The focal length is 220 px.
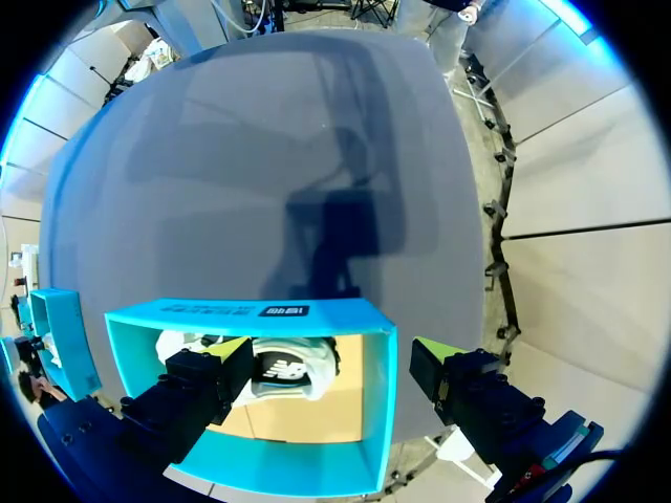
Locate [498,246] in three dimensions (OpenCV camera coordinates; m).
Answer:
(1.061, -0.064, 1.142)

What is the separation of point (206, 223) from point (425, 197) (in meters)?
0.365

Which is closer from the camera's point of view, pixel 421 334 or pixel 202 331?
pixel 202 331

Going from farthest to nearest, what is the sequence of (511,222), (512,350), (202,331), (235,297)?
(512,350) > (511,222) > (235,297) > (202,331)

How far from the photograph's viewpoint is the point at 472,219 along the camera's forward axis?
344mm

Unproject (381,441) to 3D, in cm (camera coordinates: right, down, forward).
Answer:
(5.8, 22.8, 19.8)

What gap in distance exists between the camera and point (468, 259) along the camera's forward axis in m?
0.342

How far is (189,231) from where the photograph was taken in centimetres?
31.6

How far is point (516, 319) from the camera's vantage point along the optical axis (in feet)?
3.783

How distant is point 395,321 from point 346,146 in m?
0.294

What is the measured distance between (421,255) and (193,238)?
37.7 cm

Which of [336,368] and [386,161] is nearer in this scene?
[336,368]

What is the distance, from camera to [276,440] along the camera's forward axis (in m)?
0.309

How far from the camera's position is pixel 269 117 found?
32.6cm

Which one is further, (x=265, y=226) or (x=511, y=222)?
(x=511, y=222)

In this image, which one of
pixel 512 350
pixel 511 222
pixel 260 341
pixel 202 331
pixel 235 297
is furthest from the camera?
pixel 512 350

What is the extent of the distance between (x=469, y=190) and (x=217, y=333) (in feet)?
1.453

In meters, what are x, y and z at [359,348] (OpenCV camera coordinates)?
(0.039, 0.143, 0.323)

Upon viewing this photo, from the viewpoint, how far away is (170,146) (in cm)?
31.5

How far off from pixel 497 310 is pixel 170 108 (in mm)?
1837

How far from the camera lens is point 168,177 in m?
0.314

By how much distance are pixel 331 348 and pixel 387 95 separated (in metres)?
0.446

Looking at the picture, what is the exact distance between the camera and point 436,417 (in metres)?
0.334
